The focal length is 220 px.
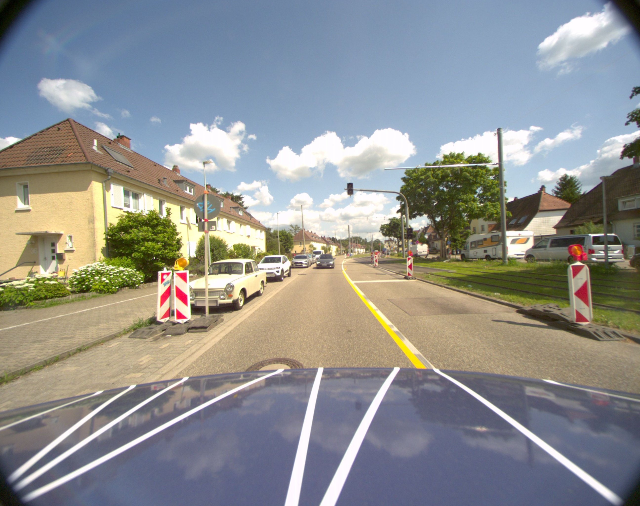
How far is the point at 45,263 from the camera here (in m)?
11.8

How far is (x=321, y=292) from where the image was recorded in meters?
9.44

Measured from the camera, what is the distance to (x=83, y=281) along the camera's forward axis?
8.98 m

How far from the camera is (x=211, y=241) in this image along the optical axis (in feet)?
64.2

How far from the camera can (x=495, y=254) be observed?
20.0 meters

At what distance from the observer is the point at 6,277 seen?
11.7 m

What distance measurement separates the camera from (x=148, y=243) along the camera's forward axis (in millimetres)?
12117

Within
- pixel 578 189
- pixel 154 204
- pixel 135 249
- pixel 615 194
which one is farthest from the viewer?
pixel 578 189

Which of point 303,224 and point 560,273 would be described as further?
point 303,224

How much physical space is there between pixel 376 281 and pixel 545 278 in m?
8.21

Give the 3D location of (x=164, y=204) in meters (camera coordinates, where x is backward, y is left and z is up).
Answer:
(-16.22, 11.35, 3.64)

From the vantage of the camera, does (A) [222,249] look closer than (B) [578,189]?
Yes

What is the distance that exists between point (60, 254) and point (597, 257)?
29.3m

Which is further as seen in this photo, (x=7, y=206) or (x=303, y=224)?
(x=303, y=224)

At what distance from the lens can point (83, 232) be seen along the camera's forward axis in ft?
37.6

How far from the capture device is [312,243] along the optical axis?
250 ft

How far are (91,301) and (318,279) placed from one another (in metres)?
10.2

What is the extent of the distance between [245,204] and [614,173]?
50.6m

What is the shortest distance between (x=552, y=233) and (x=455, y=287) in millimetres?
37073

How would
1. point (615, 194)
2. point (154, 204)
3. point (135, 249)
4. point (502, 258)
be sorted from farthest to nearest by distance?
point (615, 194) > point (502, 258) > point (154, 204) > point (135, 249)

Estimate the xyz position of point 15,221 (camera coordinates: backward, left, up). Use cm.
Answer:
(-1171, 1592, 179)

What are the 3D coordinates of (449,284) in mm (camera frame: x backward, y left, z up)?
(-10527, -5987, -1346)

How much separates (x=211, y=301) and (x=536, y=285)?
12655 mm
